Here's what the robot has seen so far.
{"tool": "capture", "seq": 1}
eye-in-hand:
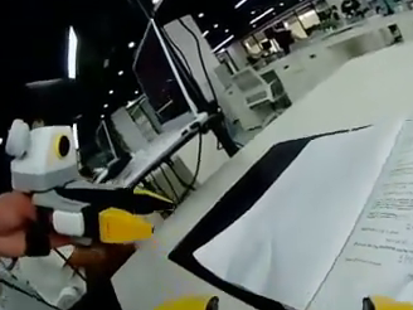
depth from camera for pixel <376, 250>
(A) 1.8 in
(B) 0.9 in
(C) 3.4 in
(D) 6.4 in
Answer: (D) 6.4 in
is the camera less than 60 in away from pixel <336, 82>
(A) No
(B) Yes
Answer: (B) Yes
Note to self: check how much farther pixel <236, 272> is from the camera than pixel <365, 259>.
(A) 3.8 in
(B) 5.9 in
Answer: (A) 3.8 in
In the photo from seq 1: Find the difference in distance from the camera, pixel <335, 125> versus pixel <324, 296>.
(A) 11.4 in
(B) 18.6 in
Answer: (A) 11.4 in
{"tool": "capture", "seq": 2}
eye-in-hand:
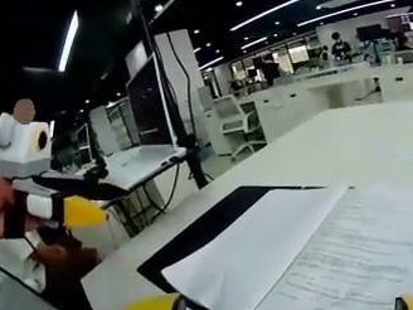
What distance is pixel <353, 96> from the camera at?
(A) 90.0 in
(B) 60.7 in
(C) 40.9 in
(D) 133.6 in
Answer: (D) 133.6 in
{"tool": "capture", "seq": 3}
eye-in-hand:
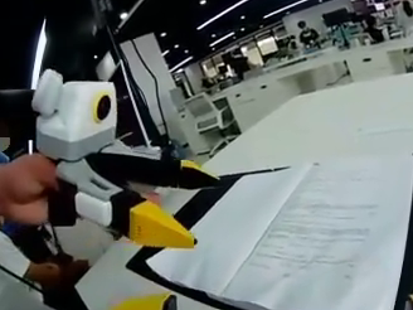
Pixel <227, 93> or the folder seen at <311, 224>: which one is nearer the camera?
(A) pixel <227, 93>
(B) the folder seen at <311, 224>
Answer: (B) the folder seen at <311, 224>
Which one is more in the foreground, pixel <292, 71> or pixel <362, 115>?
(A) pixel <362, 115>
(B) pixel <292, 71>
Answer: (A) pixel <362, 115>
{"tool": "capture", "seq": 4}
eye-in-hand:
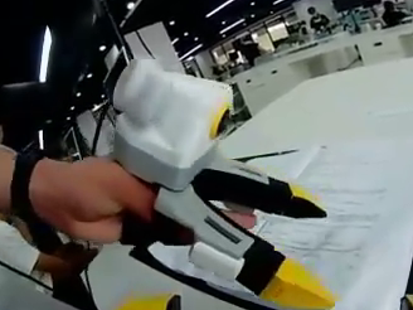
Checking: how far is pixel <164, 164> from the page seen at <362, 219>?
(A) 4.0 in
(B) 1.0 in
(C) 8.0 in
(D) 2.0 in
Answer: (C) 8.0 in
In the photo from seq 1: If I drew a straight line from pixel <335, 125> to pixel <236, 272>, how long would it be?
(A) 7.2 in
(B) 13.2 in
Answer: (B) 13.2 in
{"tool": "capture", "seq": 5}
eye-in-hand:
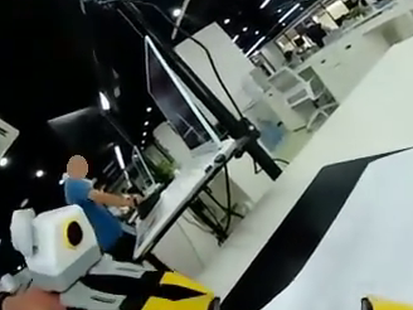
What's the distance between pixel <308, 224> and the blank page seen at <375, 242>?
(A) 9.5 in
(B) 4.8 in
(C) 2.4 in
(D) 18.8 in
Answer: (B) 4.8 in
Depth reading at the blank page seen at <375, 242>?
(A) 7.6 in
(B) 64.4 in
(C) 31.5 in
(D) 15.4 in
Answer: (A) 7.6 in
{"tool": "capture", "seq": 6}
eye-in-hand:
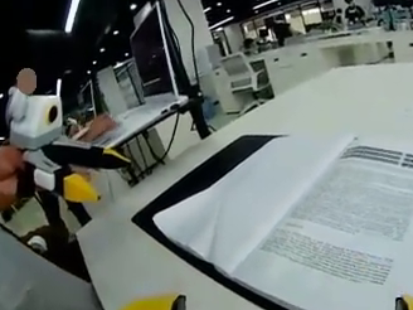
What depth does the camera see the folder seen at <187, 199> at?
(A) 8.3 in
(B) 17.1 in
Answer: (B) 17.1 in
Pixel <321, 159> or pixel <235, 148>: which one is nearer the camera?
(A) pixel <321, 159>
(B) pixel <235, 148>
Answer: (A) pixel <321, 159>
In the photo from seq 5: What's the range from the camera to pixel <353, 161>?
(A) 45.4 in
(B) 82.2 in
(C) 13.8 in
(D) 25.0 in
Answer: (C) 13.8 in
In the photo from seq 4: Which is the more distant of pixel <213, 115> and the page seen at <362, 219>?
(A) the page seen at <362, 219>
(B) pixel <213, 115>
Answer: (A) the page seen at <362, 219>
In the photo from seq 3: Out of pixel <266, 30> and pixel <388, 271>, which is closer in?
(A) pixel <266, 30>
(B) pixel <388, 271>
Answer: (B) pixel <388, 271>
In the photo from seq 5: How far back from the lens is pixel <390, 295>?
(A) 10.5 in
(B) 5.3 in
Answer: (B) 5.3 in
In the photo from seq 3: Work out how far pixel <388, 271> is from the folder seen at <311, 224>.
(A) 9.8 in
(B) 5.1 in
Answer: (B) 5.1 in
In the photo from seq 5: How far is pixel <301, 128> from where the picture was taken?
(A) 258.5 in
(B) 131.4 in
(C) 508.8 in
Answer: (B) 131.4 in
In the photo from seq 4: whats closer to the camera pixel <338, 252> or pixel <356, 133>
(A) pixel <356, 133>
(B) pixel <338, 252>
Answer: (B) pixel <338, 252>
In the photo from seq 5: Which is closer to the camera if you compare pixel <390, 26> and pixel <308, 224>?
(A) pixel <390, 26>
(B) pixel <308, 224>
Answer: (B) pixel <308, 224>
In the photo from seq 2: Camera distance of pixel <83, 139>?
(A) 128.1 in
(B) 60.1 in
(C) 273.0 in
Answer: (B) 60.1 in
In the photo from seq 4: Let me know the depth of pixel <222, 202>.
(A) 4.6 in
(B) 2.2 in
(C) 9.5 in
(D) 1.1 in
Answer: (C) 9.5 in
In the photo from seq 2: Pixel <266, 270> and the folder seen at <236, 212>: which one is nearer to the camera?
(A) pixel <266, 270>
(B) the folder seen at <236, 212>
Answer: (A) pixel <266, 270>
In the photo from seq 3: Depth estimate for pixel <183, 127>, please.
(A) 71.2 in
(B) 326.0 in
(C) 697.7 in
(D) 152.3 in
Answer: (D) 152.3 in
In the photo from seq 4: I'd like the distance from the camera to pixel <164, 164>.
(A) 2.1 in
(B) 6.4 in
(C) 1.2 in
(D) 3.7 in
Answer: (B) 6.4 in
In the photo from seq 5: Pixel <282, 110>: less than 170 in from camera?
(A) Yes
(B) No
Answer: (A) Yes
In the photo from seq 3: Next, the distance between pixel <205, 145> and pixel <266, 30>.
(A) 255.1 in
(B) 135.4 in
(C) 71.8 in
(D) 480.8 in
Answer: (B) 135.4 in
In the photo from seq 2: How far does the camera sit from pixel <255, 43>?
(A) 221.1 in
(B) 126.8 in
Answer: (A) 221.1 in
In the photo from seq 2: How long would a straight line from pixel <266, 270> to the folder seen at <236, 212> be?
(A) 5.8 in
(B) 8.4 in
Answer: (B) 8.4 in
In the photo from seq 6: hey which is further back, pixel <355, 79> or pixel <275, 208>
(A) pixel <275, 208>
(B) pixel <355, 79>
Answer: (B) pixel <355, 79>
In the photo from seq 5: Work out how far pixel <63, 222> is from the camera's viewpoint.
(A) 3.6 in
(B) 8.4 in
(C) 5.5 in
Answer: (B) 8.4 in
